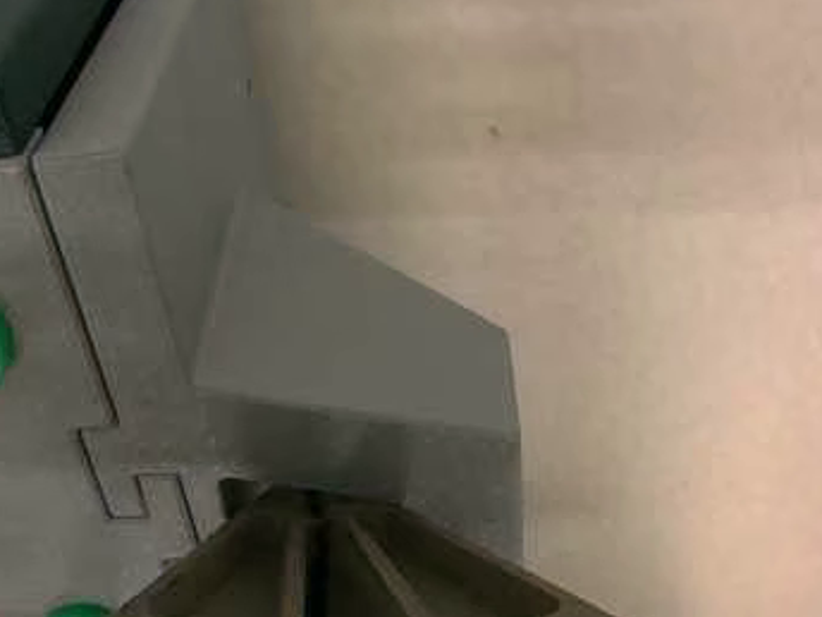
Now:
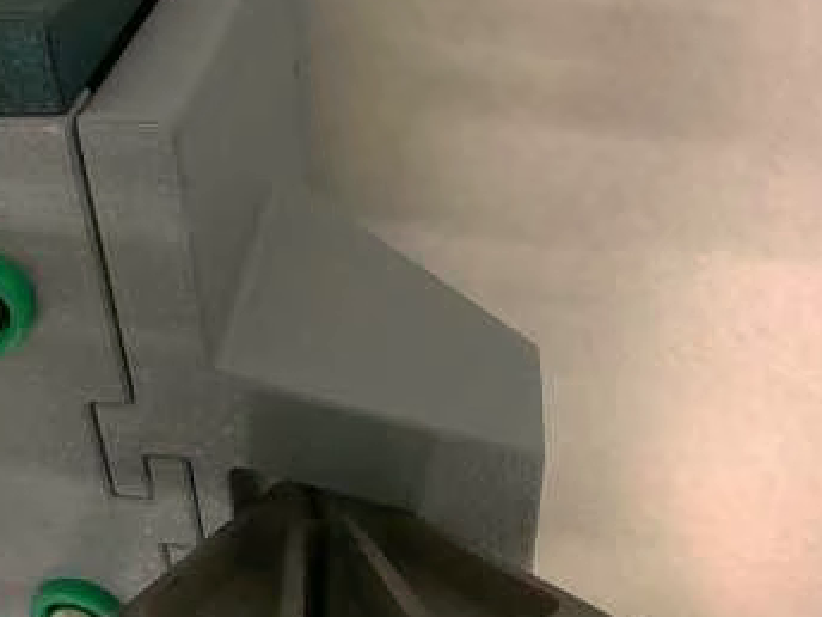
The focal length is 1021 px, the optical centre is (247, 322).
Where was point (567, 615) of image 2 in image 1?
on the gripper
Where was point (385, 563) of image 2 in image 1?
on the gripper
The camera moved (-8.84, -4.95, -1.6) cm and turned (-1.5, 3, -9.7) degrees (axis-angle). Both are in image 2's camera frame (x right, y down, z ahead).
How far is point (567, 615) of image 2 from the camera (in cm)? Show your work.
In image 1: it moves with the camera, so can't triangulate
Depth by eye ≈ 8.9 cm
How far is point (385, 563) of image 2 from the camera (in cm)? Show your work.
In image 1: it moves with the camera, so can't triangulate
Depth by eye ≈ 10.3 cm
